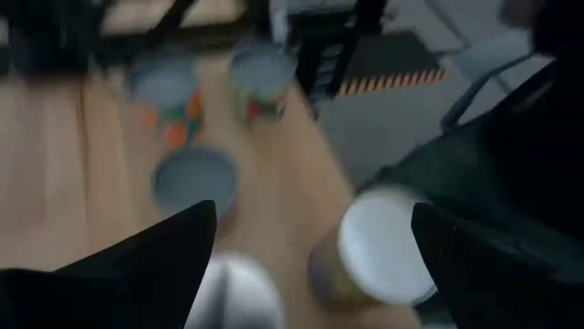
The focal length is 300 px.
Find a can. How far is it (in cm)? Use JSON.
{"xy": [262, 68], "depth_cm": 28.4}
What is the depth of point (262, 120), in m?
0.31
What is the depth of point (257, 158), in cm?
29.2
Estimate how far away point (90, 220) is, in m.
0.38
